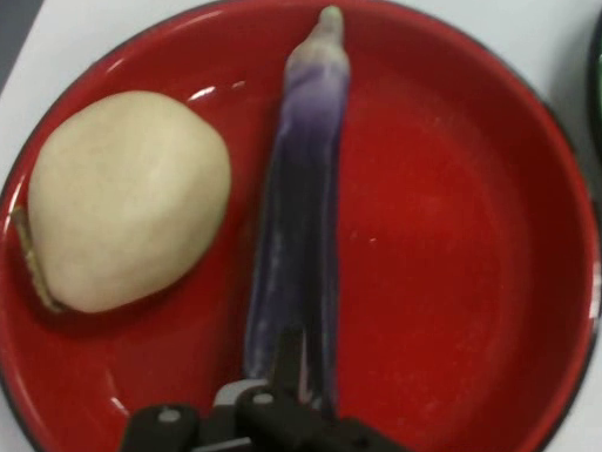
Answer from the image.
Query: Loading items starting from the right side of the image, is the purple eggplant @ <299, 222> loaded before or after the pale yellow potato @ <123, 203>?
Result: before
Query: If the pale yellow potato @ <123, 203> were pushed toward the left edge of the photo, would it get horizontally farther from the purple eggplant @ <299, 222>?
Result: yes
